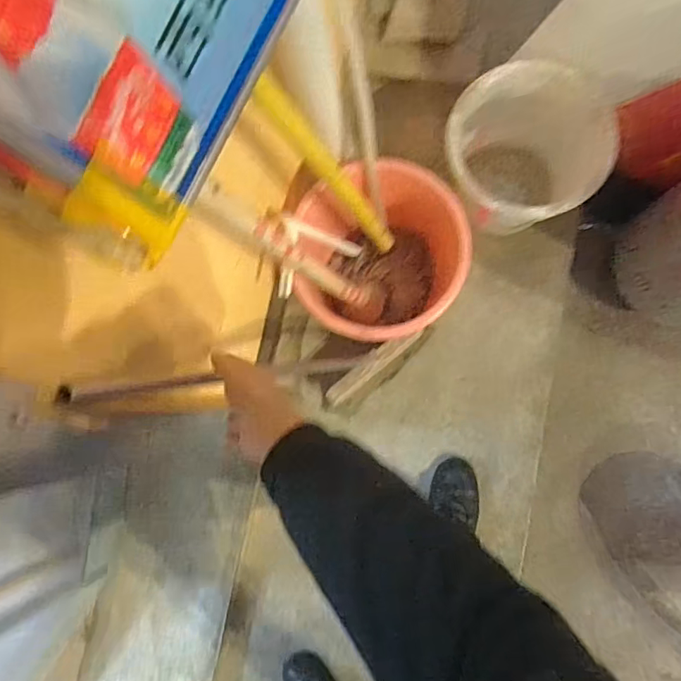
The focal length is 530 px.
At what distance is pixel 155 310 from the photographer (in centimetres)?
60.1

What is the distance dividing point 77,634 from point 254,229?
40.26 inches

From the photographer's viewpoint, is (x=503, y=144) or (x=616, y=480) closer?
(x=503, y=144)

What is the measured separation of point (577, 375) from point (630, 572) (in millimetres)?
468

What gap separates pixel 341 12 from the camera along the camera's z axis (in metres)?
1.180

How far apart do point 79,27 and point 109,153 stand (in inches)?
2.80

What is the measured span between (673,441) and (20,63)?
4.553ft

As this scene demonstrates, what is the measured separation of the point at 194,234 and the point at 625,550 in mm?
1183

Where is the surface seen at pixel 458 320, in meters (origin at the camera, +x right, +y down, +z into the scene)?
(0.260, -0.045, 1.168)

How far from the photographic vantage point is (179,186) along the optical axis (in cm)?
40.2

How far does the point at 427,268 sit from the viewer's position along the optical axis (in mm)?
1094

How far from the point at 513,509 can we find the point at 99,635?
2.995ft

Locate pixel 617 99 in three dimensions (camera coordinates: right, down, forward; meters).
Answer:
(0.539, -0.468, 1.025)

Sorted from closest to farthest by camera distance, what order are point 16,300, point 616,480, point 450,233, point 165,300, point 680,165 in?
point 16,300, point 165,300, point 450,233, point 680,165, point 616,480

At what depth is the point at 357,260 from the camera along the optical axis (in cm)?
111.1

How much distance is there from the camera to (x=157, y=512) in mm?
1120

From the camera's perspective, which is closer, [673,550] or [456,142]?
[456,142]

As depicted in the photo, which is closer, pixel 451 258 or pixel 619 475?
pixel 451 258

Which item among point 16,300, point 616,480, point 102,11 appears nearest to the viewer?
point 102,11

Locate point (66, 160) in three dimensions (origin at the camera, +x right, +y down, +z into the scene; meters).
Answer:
(-0.157, -0.103, 0.303)

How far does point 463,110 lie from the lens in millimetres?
1007

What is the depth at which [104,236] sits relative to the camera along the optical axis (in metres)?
0.360

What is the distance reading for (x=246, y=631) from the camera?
3.736 feet
